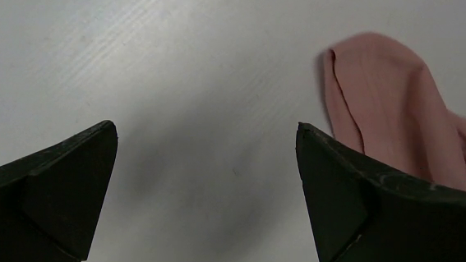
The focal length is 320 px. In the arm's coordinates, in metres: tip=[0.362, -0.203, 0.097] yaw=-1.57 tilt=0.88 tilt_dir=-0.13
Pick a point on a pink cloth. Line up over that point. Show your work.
Pink cloth: at (389, 114)
Spot straight below the gripper: (192, 114)
Gap right in the image ≈ 0.153 m
Gap up in the image ≈ -0.001 m
Image right, in the arm's axes = (cos(yaw), sin(yaw)) = (cos(-1.57), sin(-1.57)) = (0.001, -1.000)
Image up, in the arm's axes = (-sin(yaw), cos(yaw)) = (1.000, 0.001)
Move = gap right × image right + gap up × image up = 0.153 × (0.001, -1.000) + (-0.001) × (1.000, 0.001) = (-0.001, -0.153) m
Goal = tip + move = (0.362, -0.203) + (-0.001, -0.153) = (0.361, -0.356) m
Distance to move = √((-0.001)² + (-0.153)²) = 0.153 m
Lined up before the move (within 0.02 m)? 0.153 ≥ 0.02, so no
